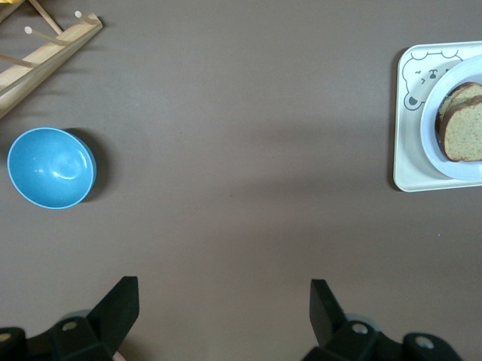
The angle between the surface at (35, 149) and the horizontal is 42 deg.
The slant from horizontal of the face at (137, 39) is 0 deg.
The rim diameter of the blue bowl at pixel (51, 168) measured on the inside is 12.5 cm.
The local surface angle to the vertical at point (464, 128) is 74 deg.
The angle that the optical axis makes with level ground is 78 deg.
